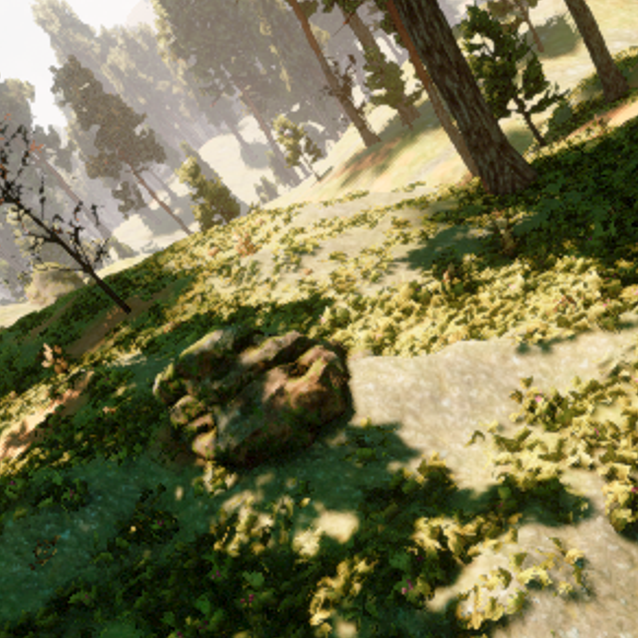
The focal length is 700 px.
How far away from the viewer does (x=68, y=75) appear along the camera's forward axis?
81585mm

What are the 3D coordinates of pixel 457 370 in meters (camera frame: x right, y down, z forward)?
(2.18, 0.84, 10.80)

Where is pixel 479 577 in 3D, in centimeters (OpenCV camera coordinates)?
(186, 300, 762)

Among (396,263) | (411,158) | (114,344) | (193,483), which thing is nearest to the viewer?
(193,483)

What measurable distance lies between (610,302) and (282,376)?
551 centimetres

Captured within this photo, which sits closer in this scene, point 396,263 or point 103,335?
point 396,263

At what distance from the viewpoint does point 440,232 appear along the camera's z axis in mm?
17161

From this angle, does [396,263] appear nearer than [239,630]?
No

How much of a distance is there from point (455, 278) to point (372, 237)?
13.9 feet

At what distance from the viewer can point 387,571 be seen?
8.19 meters

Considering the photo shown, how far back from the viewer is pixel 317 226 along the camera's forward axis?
21165 millimetres

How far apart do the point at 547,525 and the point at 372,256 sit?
9971 millimetres

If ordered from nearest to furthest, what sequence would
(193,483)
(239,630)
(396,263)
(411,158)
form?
(239,630) < (193,483) < (396,263) < (411,158)

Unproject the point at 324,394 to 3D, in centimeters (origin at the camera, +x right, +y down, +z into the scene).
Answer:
(10, 117, 1043)

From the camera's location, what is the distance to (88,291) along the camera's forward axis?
2166 centimetres

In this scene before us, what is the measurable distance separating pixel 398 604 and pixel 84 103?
8530 centimetres

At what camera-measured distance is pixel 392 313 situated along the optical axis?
14071mm

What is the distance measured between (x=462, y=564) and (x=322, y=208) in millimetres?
15860

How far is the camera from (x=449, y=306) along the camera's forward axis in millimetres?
13625

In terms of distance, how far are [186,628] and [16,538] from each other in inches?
159

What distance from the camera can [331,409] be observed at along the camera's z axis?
34.4 feet

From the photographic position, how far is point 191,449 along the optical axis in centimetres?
1120

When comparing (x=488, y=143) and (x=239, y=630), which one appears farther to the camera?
(x=488, y=143)
